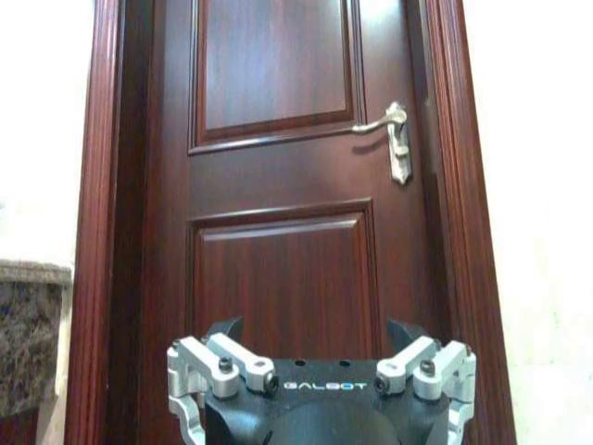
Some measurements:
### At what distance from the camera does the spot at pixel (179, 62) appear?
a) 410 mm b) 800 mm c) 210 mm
b

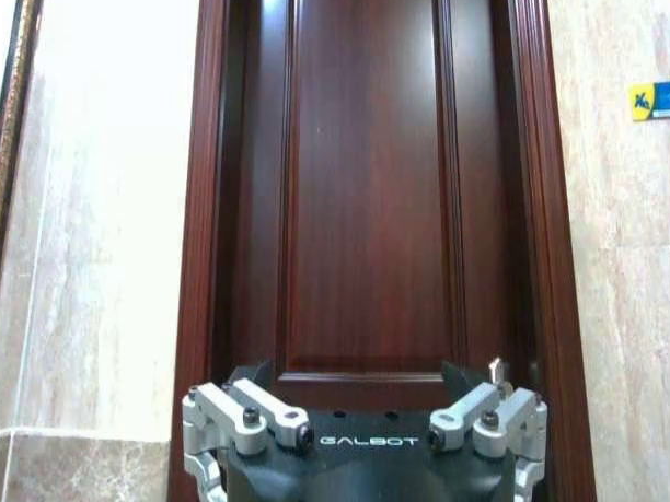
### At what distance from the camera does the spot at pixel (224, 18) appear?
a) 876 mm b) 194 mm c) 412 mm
a

